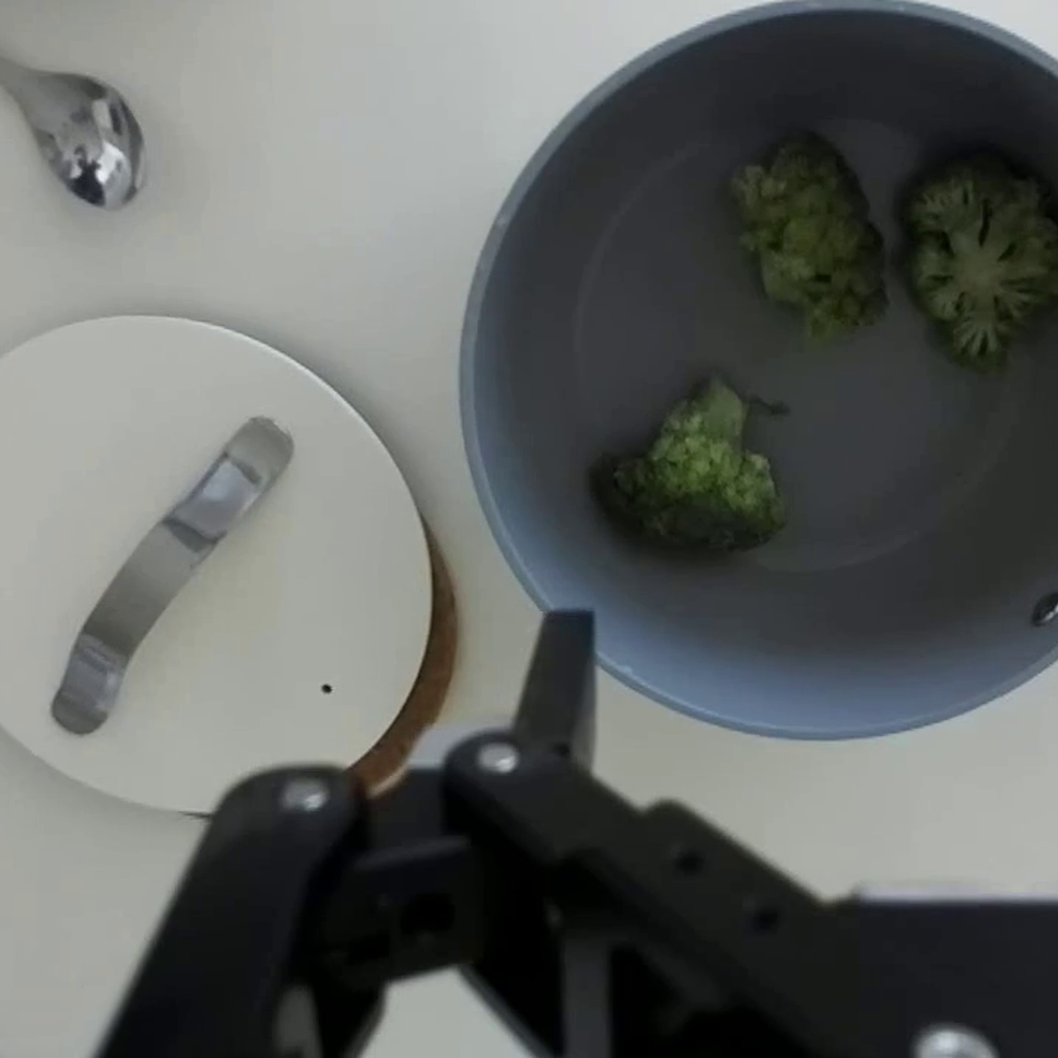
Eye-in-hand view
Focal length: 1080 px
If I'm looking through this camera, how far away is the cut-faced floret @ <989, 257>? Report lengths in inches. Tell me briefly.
Roughly 14.0 inches from the viewpoint.
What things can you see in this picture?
There are three broccoli florets in a pot, a round lid with a handle, part of a shiny utensil, and a black gripper on a pale surface.
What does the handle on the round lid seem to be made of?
It looks like shiny silver metal.
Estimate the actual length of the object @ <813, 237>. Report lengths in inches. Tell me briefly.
2.5 inches or so.
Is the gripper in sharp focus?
No, it looks rather blurry, especially toward the bottom of the photo.
